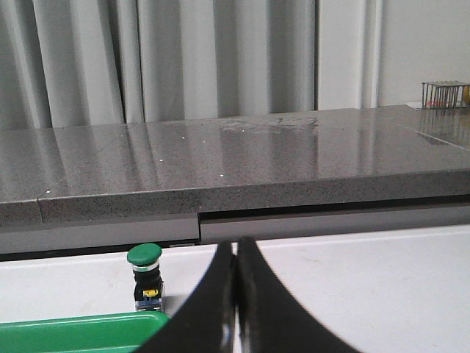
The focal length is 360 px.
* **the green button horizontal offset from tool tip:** Left by 4 in
